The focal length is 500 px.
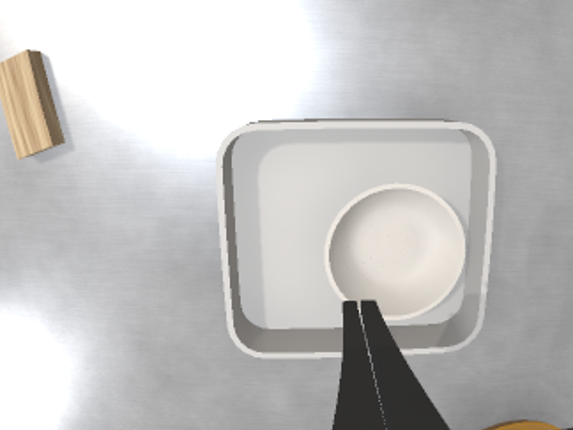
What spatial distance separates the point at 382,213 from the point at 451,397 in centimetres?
16.2

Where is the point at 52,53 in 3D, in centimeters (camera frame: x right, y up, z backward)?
(-16.3, 11.2, -31.0)

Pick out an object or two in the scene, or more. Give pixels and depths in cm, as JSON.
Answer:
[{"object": "tray", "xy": [299, 206], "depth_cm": 32.4}, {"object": "bowl", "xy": [395, 250], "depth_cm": 32.4}, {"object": "block", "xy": [27, 103], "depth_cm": 30.0}]

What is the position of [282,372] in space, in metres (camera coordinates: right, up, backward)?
(-0.004, -0.116, -0.357)

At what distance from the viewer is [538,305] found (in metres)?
0.34

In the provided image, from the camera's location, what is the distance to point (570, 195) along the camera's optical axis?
1.037 ft

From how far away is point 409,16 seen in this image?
0.969ft

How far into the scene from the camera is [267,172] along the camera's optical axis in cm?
32.0

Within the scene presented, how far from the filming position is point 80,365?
0.36 meters

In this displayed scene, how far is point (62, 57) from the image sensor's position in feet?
1.02

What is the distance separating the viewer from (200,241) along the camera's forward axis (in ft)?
1.10

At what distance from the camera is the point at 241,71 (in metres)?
0.31

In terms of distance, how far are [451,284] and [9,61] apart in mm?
329

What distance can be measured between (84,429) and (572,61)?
47.8 centimetres
